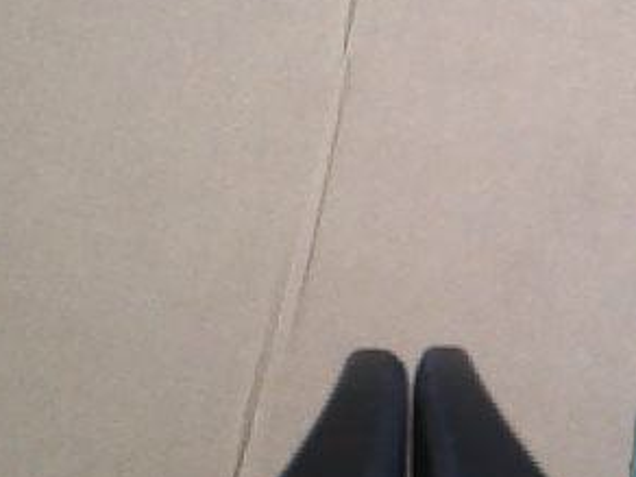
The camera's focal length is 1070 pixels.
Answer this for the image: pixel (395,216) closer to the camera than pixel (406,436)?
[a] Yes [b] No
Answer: b
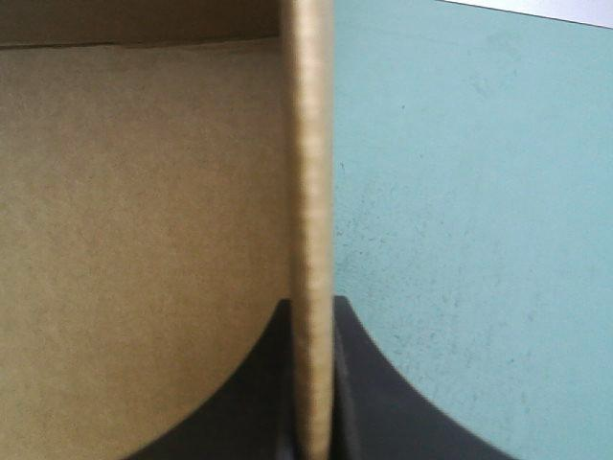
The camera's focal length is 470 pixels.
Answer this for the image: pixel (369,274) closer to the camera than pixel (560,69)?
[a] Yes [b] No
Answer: a
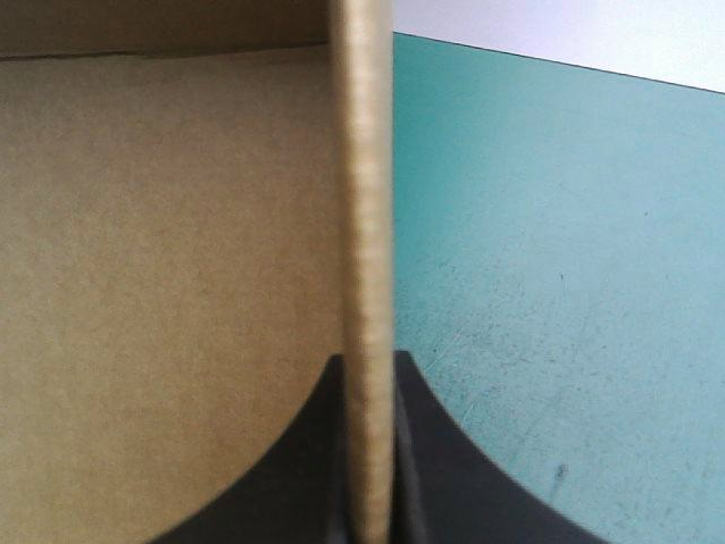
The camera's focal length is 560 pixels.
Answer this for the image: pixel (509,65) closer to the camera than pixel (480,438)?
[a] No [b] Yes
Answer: a
